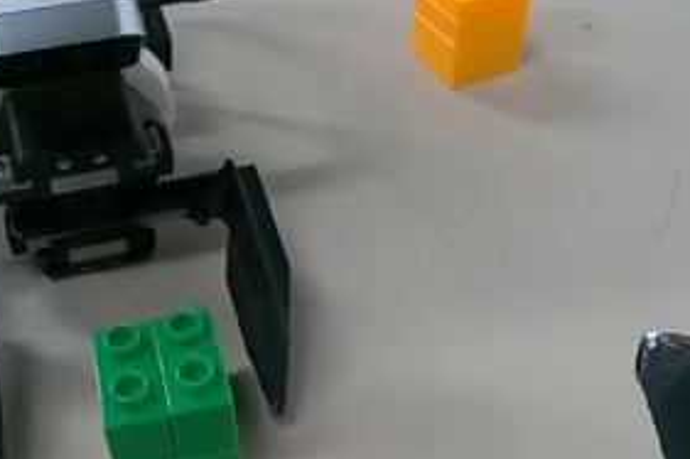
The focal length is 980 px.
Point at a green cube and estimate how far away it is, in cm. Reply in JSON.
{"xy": [197, 384], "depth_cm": 22.1}
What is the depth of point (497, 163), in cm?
32.9
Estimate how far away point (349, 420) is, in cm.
26.1
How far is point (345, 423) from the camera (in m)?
0.261
